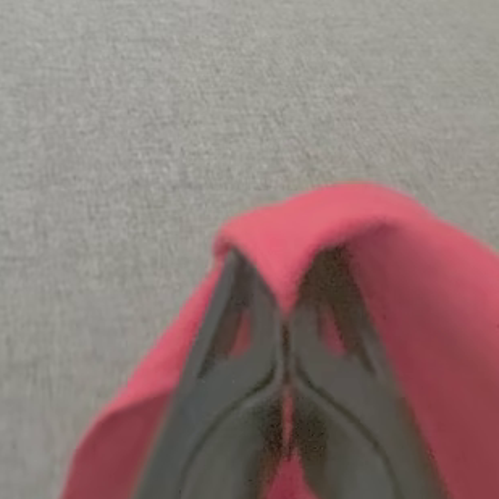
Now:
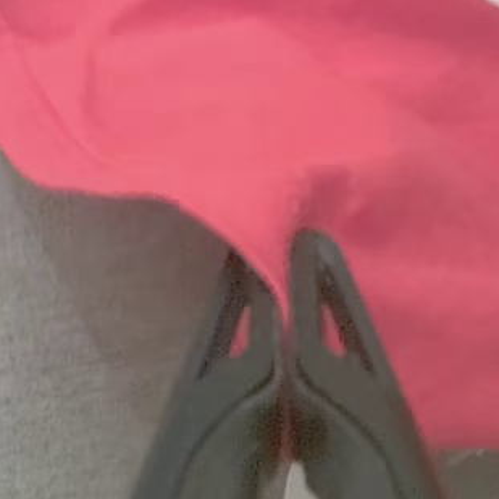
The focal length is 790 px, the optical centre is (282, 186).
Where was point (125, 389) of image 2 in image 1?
out of view
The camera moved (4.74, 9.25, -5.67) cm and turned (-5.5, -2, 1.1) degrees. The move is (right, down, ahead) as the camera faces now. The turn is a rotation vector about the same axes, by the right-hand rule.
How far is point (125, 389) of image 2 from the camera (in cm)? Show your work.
Same point in image 1: out of view, so can't triangulate
Estimated depth ≈ 18.9 cm
